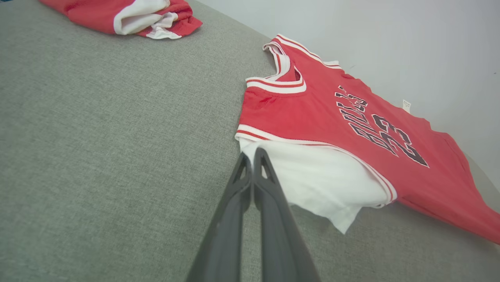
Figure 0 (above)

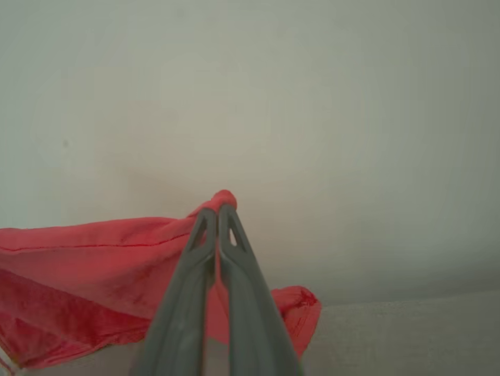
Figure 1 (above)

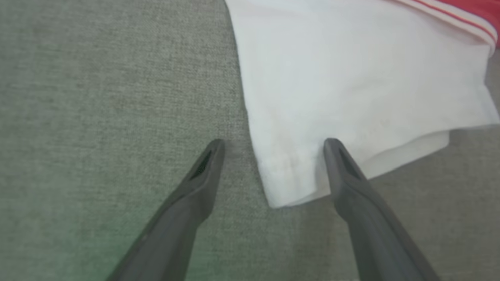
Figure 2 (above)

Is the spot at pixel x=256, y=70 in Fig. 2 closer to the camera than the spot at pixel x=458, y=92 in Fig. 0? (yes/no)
Yes
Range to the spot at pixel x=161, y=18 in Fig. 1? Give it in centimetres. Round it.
29
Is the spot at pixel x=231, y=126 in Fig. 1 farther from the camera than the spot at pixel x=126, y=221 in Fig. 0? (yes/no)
Yes
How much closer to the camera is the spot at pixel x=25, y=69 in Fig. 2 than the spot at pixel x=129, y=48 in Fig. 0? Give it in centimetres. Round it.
9
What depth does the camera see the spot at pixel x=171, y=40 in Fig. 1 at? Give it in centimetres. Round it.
30
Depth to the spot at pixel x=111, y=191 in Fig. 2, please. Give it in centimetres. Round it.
11
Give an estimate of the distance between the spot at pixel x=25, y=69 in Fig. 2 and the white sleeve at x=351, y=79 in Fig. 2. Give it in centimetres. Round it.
16
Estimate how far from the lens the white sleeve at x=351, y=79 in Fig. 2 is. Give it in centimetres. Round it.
12
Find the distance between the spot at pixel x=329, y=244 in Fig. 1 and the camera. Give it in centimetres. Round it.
36
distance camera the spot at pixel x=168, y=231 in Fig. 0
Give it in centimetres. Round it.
13
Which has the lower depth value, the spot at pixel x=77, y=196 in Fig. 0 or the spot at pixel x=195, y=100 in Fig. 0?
spot at pixel x=77, y=196 in Fig. 0
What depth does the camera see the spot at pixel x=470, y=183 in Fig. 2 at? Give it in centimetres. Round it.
13
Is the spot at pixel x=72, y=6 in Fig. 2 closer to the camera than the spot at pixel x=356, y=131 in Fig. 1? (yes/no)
Yes
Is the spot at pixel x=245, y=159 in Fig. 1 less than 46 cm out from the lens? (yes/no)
Yes
